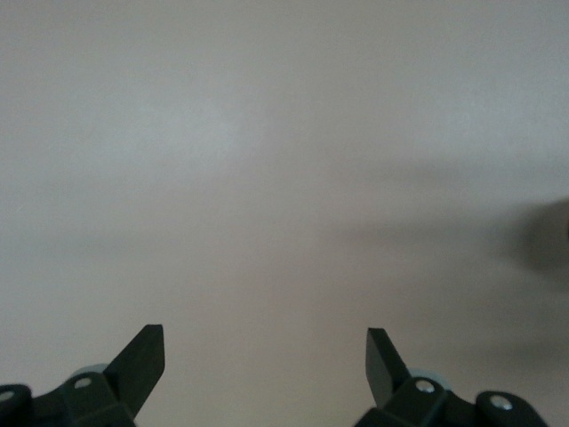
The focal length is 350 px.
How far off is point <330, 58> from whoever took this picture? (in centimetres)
49.8 centimetres
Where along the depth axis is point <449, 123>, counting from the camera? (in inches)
19.8 inches
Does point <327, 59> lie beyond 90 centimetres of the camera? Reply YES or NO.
NO
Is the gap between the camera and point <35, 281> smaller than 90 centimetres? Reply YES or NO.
YES
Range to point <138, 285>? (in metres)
0.578 metres
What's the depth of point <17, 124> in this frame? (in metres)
0.544 metres
